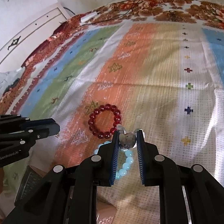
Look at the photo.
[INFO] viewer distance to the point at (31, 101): 15.2 inches
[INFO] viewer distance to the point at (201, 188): 1.7 inches
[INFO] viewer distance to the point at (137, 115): 9.0 inches
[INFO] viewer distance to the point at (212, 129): 6.2 inches
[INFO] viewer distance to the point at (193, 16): 16.3 inches
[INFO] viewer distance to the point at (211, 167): 5.0 inches
